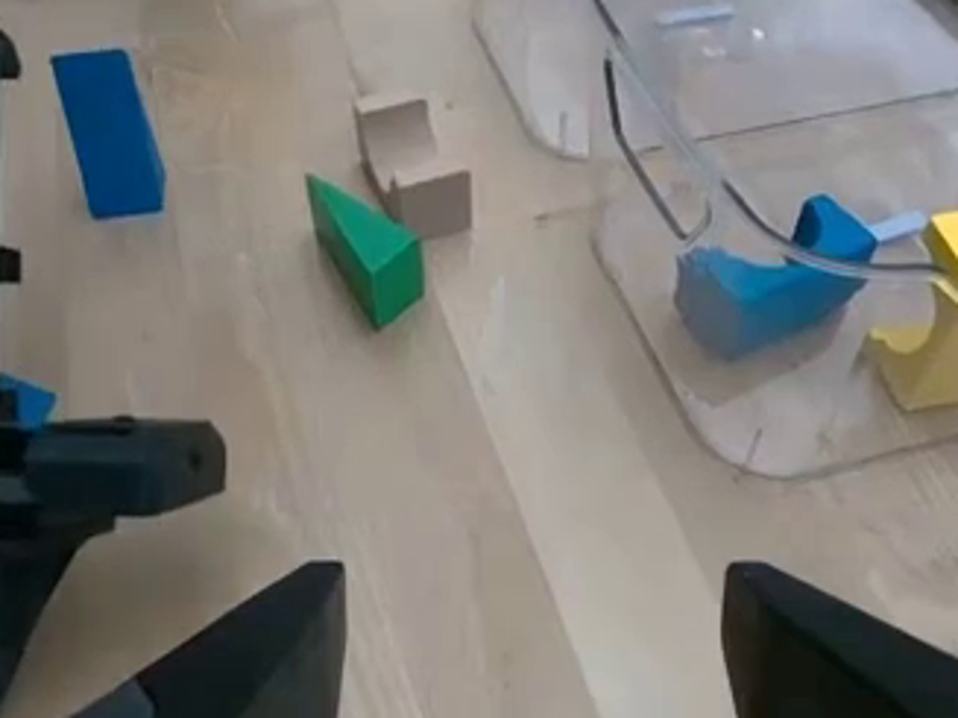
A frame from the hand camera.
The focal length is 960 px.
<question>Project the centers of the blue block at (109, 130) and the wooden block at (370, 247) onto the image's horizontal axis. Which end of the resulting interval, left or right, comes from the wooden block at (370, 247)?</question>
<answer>Right</answer>
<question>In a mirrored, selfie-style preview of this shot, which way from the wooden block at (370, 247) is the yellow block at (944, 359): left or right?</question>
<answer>Left</answer>
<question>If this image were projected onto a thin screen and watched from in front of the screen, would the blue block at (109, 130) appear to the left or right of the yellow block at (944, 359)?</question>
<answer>Left</answer>
